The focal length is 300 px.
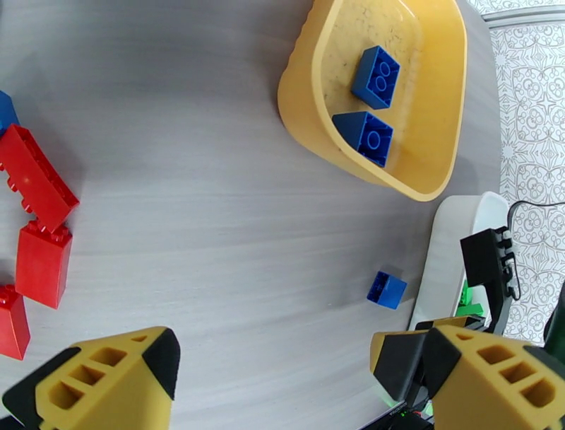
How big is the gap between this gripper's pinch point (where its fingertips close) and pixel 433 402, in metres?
0.053

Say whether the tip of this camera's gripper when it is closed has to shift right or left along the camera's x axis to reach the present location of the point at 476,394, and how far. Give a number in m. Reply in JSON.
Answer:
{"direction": "right", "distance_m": 0.048}

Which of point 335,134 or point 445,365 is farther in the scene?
point 335,134

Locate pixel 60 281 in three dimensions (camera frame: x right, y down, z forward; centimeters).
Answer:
(-12.8, 3.8, 12.1)

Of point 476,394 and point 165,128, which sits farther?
point 165,128

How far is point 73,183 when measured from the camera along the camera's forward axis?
14.1 centimetres

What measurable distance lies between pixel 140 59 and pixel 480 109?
1.647ft

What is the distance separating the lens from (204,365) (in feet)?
0.661

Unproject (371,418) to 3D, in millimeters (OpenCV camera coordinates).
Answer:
(122, 309, 348)

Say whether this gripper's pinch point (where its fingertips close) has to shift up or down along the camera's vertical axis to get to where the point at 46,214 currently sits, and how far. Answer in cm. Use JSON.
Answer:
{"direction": "up", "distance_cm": 4.7}

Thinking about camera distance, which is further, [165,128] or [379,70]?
[379,70]

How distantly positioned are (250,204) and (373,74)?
0.155 m

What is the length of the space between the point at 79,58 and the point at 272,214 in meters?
0.181

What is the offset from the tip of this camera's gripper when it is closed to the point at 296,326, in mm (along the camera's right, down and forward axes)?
(3, 50, 154)

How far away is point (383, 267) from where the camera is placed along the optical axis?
0.297 meters

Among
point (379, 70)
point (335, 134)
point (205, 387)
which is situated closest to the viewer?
point (335, 134)

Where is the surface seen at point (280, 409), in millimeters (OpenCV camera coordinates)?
(-10, 198, 248)

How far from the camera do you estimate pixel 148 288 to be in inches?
6.87

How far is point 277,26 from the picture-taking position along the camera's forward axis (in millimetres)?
199

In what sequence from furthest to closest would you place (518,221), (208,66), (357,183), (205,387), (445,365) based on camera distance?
(518,221) → (357,183) → (205,387) → (208,66) → (445,365)

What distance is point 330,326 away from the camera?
26.7cm

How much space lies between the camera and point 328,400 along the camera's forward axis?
0.284 m

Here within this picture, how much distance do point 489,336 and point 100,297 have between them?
20.7 cm

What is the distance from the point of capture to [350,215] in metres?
0.262

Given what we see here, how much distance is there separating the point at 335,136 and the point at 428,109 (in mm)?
158

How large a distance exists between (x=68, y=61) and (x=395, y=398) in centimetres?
32.1

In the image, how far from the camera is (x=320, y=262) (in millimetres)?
250
